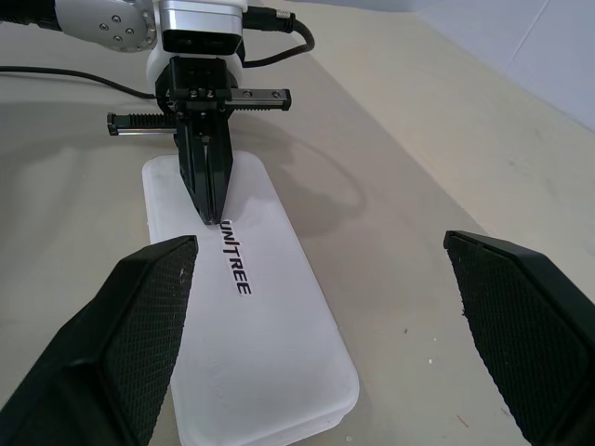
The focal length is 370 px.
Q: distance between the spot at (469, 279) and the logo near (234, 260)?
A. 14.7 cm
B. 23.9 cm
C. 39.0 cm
A. 14.7 cm
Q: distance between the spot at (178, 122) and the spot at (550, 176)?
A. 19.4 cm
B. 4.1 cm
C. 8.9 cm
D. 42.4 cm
D. 42.4 cm
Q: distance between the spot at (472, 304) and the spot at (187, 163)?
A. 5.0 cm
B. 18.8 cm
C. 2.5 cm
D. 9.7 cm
B. 18.8 cm
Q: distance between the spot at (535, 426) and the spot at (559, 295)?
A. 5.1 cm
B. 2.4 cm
B. 2.4 cm
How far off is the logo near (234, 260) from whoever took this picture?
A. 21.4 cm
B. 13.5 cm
A. 21.4 cm
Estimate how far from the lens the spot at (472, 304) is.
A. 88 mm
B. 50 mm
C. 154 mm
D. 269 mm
A. 88 mm
